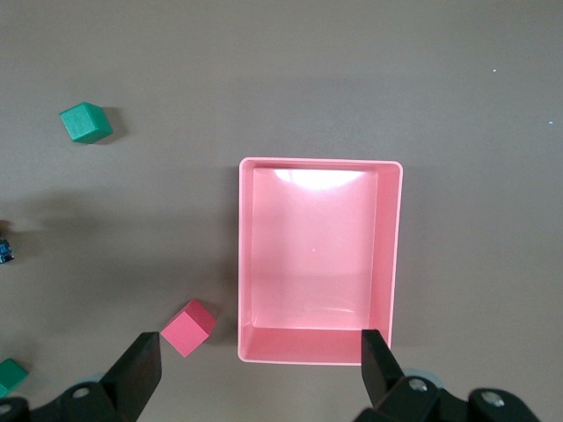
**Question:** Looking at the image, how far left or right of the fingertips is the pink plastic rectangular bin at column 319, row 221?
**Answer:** Right by 0.079 m

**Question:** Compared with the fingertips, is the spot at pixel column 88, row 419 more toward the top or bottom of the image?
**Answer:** Bottom

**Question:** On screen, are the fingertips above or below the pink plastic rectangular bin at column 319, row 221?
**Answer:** Below

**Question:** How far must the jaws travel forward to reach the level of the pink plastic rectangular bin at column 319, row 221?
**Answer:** 0.442 m

